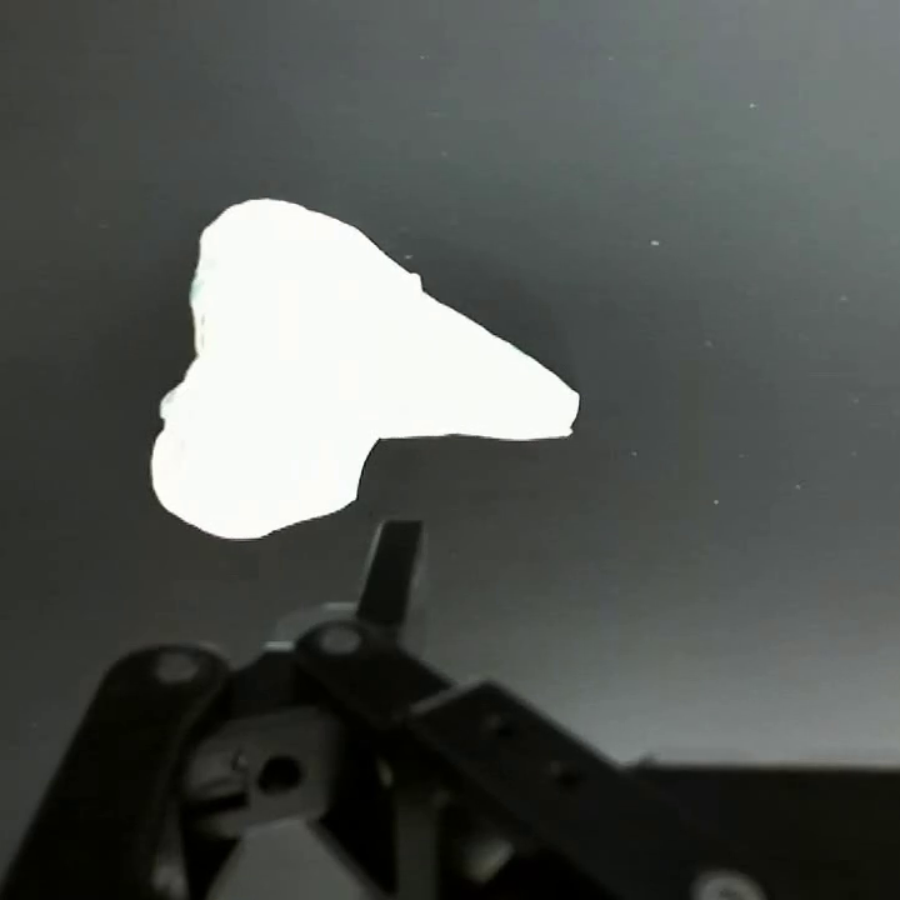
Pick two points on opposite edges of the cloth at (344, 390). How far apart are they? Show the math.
True size ≈ 18.2 cm
Endpoints: (195, 355), (544, 439)
Size in the image = sqrt((544 - 195)^2 + (439 - 355)^2) = 359 px
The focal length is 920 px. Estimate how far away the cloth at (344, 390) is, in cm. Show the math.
Distance = focal length * true size / size in the image = 920 * 18.2 / 359 = 46.6 cm
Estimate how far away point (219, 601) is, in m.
0.542
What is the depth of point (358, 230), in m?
0.445
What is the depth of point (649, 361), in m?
0.477
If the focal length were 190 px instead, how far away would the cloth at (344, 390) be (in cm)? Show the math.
Distance = focal length * true size / size in the image = 190 * 18.2 / 359 = 9.6 cm
